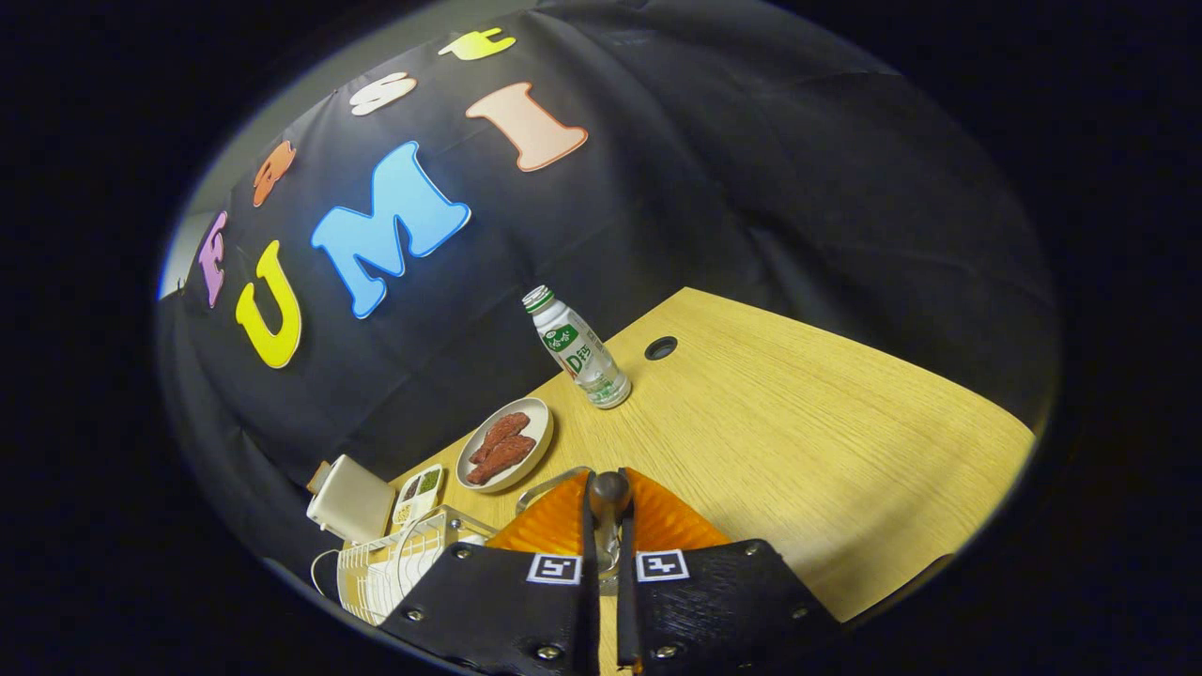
- gripper opening for the bottle at (579, 349): 5.7 centimetres
